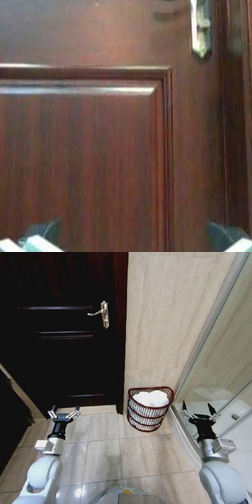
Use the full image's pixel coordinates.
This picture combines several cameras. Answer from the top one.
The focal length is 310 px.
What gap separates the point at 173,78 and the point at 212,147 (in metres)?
0.146

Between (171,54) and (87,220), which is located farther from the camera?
(171,54)

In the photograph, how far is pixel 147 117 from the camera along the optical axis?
687 mm

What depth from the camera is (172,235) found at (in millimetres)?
665

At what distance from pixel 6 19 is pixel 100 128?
27.8cm

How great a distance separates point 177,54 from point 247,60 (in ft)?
0.515

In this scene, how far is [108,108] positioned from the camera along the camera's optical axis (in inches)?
26.74

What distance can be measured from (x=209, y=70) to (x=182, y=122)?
113mm

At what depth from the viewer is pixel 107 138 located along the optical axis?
673mm

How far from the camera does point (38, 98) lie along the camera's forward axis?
0.664 metres

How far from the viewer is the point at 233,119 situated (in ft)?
2.131

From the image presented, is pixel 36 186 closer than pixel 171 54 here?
Yes

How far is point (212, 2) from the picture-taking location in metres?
0.719

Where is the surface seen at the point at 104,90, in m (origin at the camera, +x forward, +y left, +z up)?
(0.683, 0.048, 0.059)

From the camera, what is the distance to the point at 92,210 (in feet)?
2.146

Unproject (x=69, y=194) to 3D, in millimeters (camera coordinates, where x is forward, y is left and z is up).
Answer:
(652, 120, -110)
